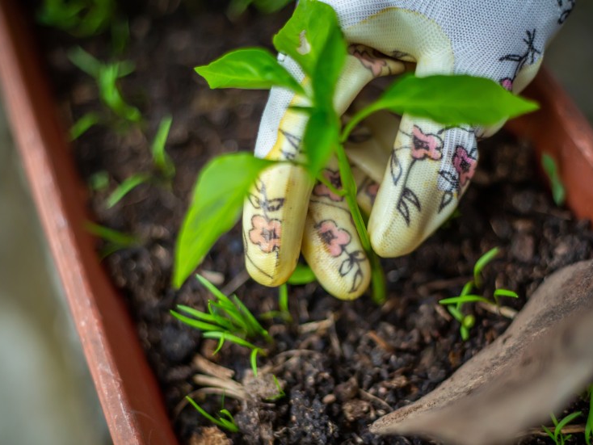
**Question:** what length is the green leaf at pixel (449, 100)
Use m. Tell me briefly.
**Answer:** Somewhere around 0.063m.

**Question:** camera to the green leaf at pixel (449, 100) distance pls
Use m. Tell me briefly.
**Answer:** The green leaf at pixel (449, 100) sits about 0.331m away.

**Question:** What is the depth value of the sprout in soil at pixel (225, 321) in m? Tell me briefly.
**Answer:** Close to 0.435m.

**Question:** I need the width of the sprout in soil at pixel (225, 321). Use m. Tell me briefly.
**Answer:** About 0.028m across.

